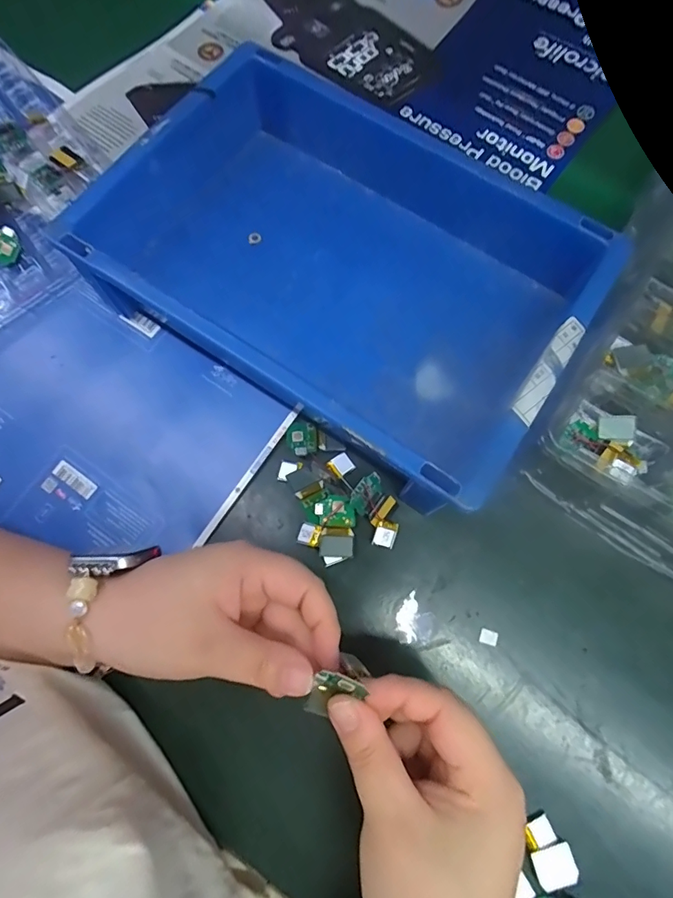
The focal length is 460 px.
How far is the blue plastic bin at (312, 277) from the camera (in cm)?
31.2
